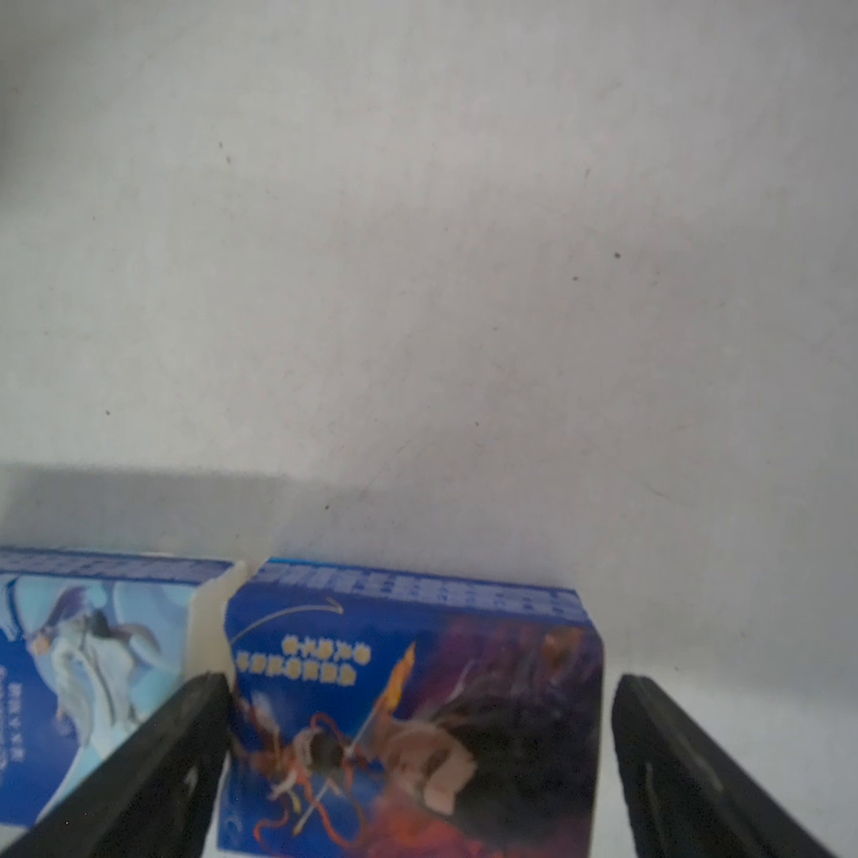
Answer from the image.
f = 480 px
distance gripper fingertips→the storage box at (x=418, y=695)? about 0.8 cm
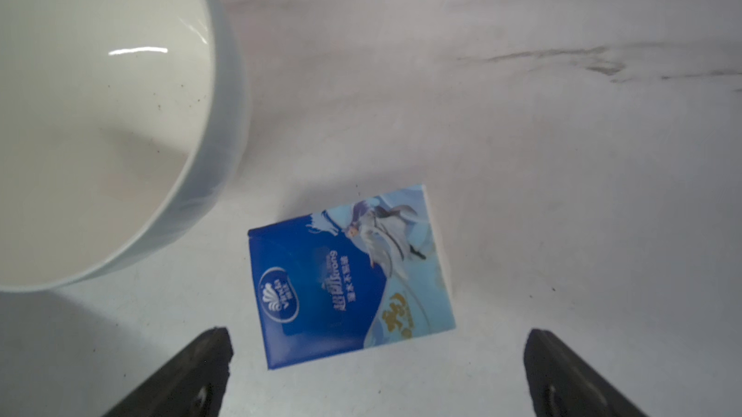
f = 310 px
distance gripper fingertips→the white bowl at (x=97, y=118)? about 16.8 cm
